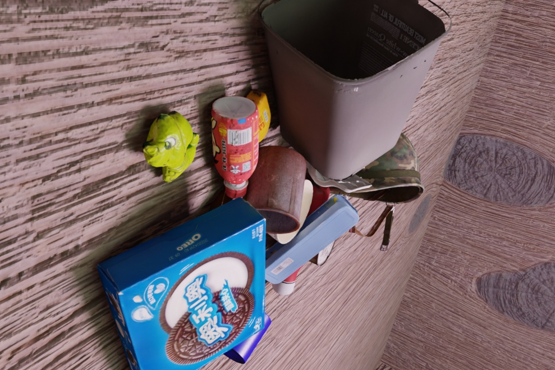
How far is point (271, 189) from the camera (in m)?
0.722
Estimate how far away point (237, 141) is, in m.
0.647
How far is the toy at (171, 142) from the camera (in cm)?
58.0
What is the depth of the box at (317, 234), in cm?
93.5
